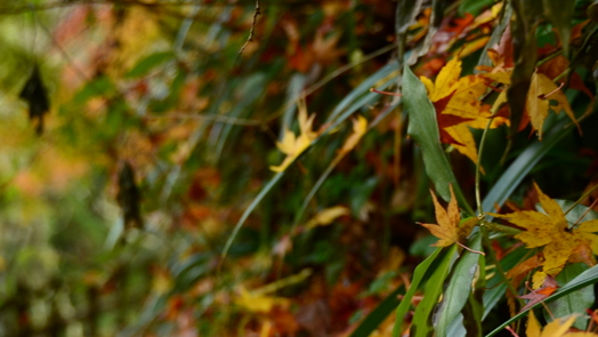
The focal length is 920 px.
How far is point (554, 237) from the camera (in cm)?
46.3
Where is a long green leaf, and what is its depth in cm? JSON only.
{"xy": [428, 136], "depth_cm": 48.0}
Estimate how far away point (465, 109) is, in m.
0.507
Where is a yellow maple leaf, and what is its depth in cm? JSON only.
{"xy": [560, 237], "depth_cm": 46.3}
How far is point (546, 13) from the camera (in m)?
0.370
